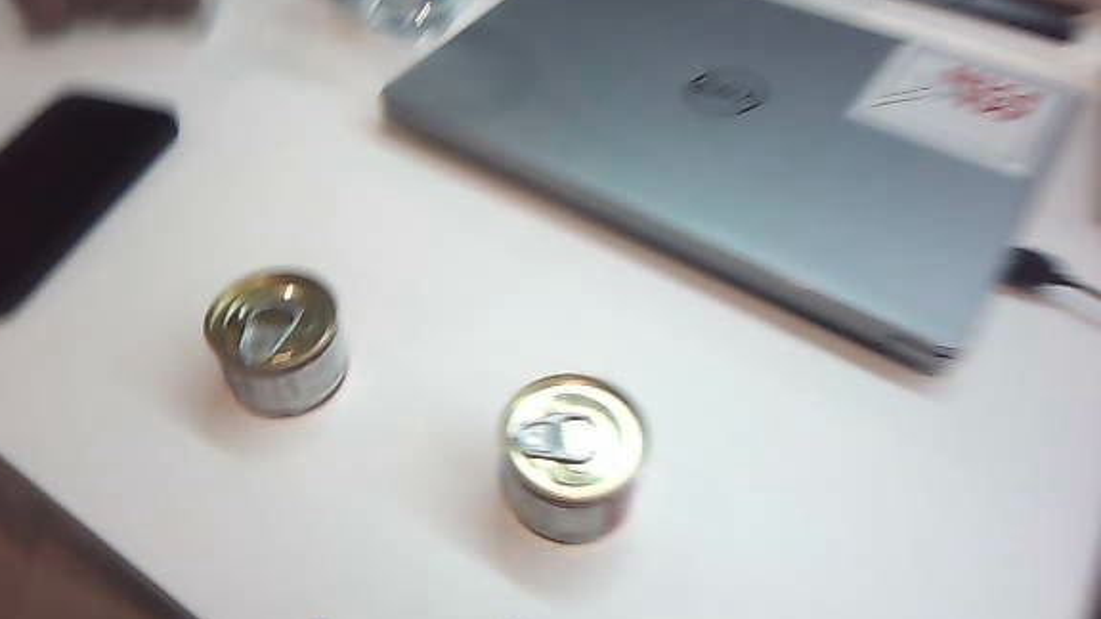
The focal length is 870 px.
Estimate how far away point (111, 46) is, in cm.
56.6
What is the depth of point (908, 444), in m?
0.361
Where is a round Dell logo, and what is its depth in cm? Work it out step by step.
Pixel: (721, 90)
Edge pixels: (685, 91), (767, 91)
Size in the image = 767 - 685 = 82 px
Actual size: about 4.5 cm
Depth = focal length * actual size / size in the image = 870 * 4.5 / 82 = 47.7 cm
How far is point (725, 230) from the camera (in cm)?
41.4
